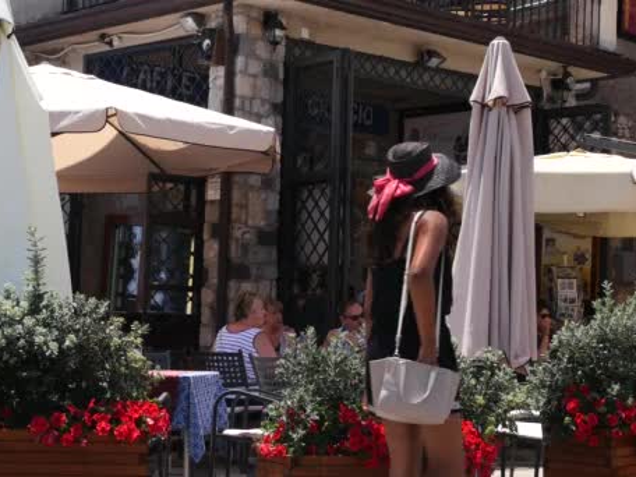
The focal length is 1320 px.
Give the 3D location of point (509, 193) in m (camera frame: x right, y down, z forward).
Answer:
(1.14, -0.27, 7.85)

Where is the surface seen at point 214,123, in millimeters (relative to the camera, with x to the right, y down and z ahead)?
(-721, -799, 9148)

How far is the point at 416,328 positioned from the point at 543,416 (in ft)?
4.76

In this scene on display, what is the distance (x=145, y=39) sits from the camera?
1275 cm

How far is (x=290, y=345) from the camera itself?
5.64 m

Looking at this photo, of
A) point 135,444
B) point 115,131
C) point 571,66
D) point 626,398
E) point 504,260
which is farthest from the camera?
point 571,66

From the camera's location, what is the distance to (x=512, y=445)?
681 centimetres

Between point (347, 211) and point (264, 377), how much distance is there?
167 inches

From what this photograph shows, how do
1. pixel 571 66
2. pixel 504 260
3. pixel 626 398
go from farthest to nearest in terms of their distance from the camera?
1. pixel 571 66
2. pixel 504 260
3. pixel 626 398

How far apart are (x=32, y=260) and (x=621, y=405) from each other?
105 inches

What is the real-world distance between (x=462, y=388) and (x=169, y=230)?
6.45 metres

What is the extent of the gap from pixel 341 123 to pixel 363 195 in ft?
8.84

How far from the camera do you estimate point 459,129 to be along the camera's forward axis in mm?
15189

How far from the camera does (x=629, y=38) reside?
607 inches

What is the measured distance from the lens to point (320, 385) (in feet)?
17.7

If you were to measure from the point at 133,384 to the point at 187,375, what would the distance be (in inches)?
73.1

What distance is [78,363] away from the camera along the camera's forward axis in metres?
5.02

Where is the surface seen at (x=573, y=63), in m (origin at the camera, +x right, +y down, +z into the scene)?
(2.77, -1.89, 14.36)

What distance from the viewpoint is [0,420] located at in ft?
16.1

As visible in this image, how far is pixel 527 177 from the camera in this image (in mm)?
7891

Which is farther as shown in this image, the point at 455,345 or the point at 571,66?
the point at 571,66

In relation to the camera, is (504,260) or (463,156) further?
(463,156)
